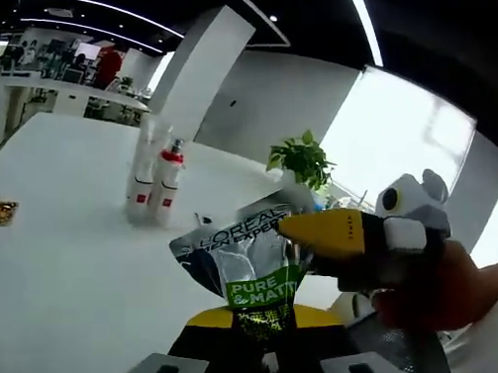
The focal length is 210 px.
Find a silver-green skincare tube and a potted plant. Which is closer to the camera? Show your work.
Silver-green skincare tube: pixel (251, 256), depth ≈ 10.6 cm
Potted plant: pixel (303, 160), depth ≈ 112.8 cm
Comparison: 10.6 < 112.8
Closer: silver-green skincare tube
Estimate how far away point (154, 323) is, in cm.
19.1
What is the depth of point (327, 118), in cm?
247.2
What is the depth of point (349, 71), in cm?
226.2
